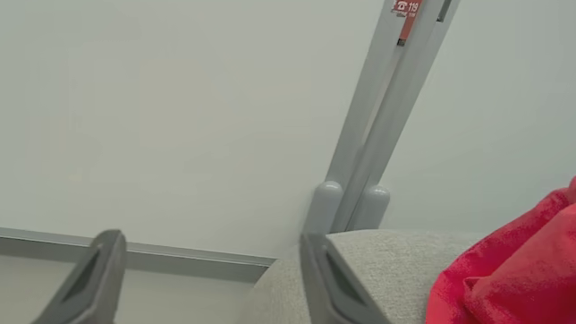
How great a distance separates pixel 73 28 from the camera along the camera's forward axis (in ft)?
1.619

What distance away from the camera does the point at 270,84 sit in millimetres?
569

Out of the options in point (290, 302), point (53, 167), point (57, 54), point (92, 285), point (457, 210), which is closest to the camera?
point (92, 285)

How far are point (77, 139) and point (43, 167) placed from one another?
73 millimetres

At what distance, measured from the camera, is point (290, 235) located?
2.279 feet

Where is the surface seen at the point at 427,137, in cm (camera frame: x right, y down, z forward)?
(18.1, -3.0, 64.0)

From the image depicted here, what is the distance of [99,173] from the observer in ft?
1.936

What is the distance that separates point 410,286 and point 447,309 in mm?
37

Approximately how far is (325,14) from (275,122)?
0.140m

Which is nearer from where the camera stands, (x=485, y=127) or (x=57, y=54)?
(x=57, y=54)

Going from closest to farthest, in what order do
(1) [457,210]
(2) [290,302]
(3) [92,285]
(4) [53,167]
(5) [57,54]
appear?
(3) [92,285], (2) [290,302], (5) [57,54], (4) [53,167], (1) [457,210]

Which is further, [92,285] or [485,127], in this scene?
[485,127]

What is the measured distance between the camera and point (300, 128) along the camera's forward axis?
1.984 feet

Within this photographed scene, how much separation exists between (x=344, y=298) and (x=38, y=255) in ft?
2.464

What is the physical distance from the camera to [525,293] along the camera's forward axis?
24.0 cm

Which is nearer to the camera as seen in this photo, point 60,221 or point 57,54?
point 57,54

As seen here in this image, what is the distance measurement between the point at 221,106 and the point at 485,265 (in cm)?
36.8

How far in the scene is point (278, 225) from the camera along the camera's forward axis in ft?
2.230

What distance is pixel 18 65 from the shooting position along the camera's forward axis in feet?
1.643

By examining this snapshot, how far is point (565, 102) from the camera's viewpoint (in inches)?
25.18

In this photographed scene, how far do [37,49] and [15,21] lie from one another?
38 millimetres

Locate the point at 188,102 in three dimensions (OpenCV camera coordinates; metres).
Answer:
(-0.128, -0.077, 0.561)

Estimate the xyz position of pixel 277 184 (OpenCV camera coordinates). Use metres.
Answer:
(-0.016, 0.034, 0.642)
